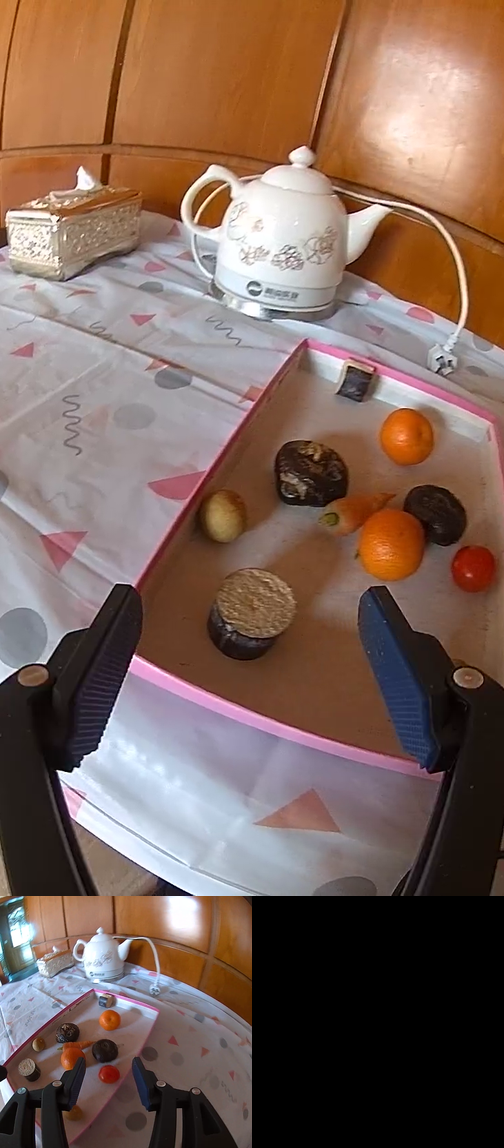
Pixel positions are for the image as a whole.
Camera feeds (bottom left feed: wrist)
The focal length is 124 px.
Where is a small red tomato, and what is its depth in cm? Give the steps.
Position in the image: (108, 1074)
Endpoints: (98, 1074), (120, 1074)
Size in pixels = 120 - 98 = 22 px
True size ≈ 3.1 cm
Distance from the camera = focal length × true size / size in pixels = 124 × 3.1 / 22 = 17.5 cm
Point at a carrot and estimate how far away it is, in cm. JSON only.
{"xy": [79, 1044], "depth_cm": 21.3}
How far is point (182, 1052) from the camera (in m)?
0.209
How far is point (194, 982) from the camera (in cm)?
33.0
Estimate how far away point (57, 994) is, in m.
0.381
